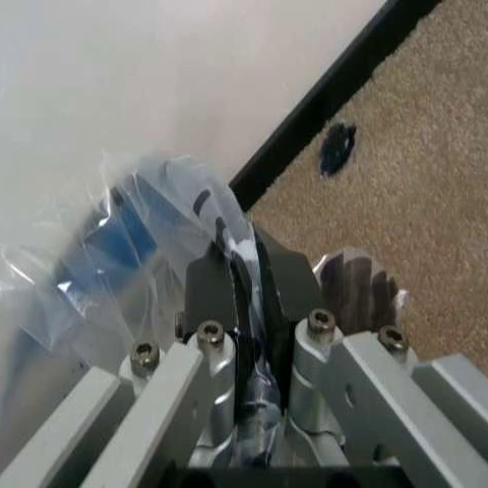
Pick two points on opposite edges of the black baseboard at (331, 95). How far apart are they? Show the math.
True span ≈ 4.3 cm
Endpoints: (317, 82), (342, 105)
Span in pixels = √((342 - 317)² + (105 - 82)²) = 34 px
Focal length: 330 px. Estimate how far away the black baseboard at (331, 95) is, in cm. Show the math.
Distance = focal length · true span / span in pixels = 330 · 4.3 / 34 = 41.7 cm
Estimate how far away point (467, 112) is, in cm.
33.9
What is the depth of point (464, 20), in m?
0.367
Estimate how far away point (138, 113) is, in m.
0.404
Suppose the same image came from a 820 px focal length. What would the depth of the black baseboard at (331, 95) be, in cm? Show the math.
Distance = focal length · true span / span in pixels = 820 · 4.3 / 34 = 103.7 cm
